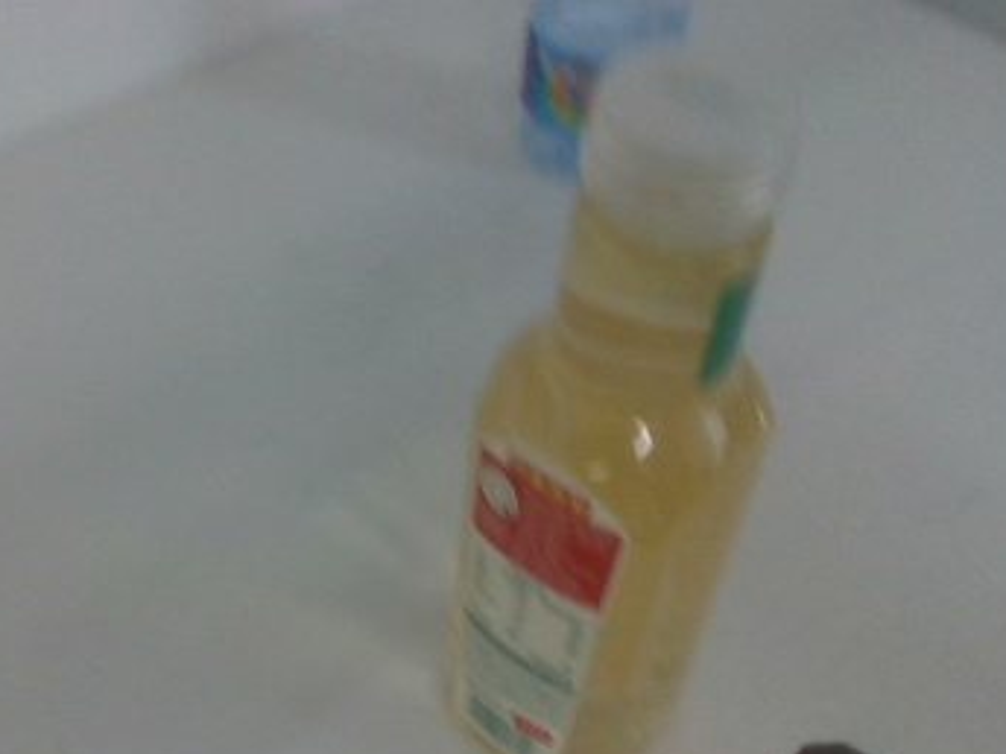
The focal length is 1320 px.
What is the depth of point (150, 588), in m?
0.450
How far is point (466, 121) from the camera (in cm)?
65.1
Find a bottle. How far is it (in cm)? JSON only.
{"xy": [624, 410], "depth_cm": 28.4}
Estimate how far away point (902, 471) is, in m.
0.477
